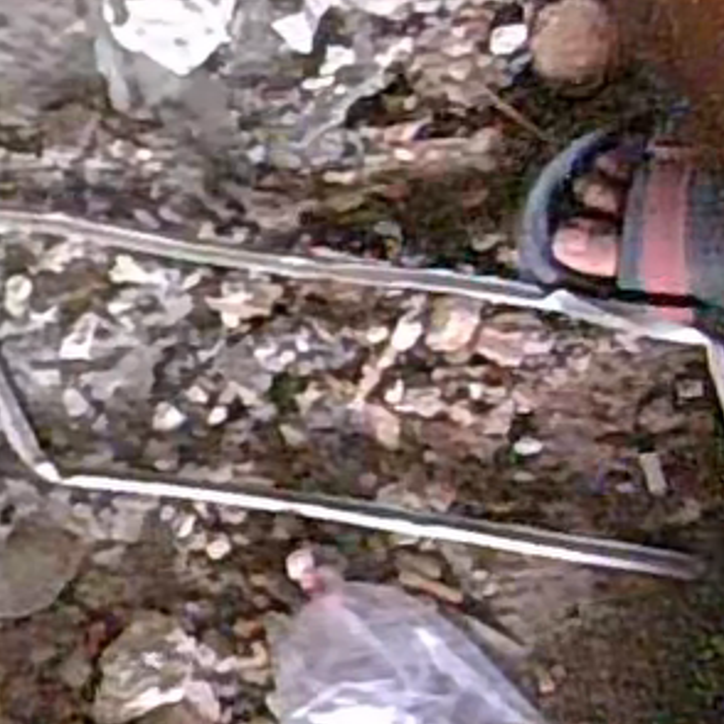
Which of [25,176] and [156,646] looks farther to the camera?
[25,176]

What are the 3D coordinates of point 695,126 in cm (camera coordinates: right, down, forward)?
(16.2, -11.5, 69.3)

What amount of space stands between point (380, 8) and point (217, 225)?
143mm

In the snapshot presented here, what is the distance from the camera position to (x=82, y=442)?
0.69 metres

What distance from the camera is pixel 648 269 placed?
684 mm

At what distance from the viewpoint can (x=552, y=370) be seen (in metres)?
0.69

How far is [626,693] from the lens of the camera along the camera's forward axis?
649mm

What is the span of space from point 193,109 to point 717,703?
1.266ft

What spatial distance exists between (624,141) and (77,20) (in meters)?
0.29

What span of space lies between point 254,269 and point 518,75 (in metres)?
0.17

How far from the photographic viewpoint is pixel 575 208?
2.298ft

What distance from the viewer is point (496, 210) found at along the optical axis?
71.5 cm

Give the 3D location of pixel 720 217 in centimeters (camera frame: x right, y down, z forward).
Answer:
(17.1, -6.9, 67.9)

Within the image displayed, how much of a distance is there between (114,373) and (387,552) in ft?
0.52

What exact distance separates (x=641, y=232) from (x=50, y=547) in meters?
0.32

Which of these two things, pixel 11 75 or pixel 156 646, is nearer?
pixel 156 646

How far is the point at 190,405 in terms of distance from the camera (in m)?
0.69

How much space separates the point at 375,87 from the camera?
2.408 ft

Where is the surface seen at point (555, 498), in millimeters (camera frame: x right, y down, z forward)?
(92, 65, 684)

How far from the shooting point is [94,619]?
2.180 feet
